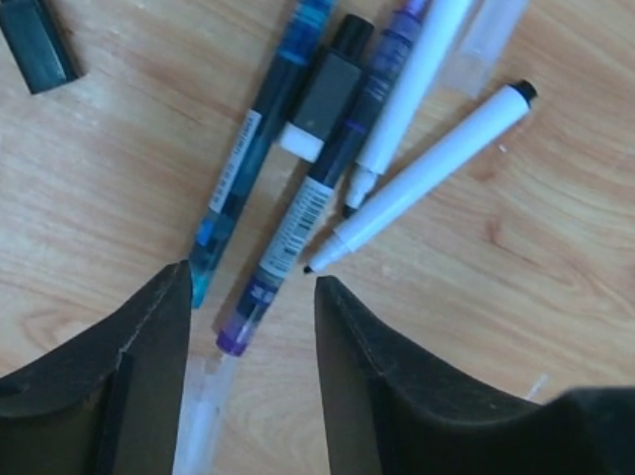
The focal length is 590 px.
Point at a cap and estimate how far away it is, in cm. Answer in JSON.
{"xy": [24, 15], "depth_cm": 14.2}
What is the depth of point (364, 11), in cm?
16.5
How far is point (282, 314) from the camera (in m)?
0.18
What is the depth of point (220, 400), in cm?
18.5
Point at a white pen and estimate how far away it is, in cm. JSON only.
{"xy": [509, 102], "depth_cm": 16.8}
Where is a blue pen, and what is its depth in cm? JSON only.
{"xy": [265, 121], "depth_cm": 16.0}
